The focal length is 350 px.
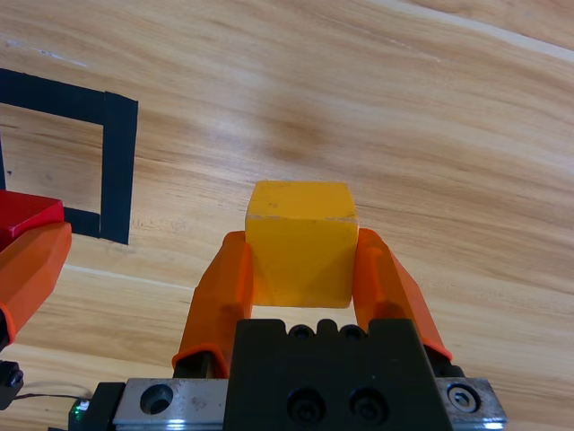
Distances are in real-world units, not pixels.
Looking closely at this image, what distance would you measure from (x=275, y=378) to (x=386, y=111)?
7.39 inches

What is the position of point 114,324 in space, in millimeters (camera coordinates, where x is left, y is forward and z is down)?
(141, 286, 83)

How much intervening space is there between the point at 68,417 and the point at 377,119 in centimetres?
38.6

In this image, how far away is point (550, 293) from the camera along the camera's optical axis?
0.283 meters

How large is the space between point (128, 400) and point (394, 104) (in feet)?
0.667

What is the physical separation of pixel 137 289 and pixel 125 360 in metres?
0.080

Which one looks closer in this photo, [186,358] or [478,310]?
[186,358]

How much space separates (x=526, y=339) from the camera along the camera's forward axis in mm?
306

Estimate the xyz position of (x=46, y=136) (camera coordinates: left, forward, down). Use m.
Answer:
(0.151, 0.217, -0.054)

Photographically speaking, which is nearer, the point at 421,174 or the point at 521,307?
the point at 421,174

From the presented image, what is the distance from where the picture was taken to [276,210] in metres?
0.129

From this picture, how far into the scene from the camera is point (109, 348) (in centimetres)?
29.8

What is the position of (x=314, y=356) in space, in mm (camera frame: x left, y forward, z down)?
(-6, 74, 28)

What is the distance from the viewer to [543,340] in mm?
307

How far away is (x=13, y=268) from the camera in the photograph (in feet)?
0.469

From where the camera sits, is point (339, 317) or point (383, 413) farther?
point (339, 317)

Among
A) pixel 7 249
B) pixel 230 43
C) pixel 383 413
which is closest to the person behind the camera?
pixel 383 413

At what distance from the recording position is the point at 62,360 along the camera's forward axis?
30.3cm

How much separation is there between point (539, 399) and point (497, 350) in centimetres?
9.1

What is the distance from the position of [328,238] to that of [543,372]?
12.93 inches

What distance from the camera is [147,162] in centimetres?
22.6

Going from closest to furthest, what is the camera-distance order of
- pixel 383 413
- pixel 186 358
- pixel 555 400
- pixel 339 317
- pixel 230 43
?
1. pixel 383 413
2. pixel 186 358
3. pixel 230 43
4. pixel 339 317
5. pixel 555 400

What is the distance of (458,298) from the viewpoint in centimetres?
28.3
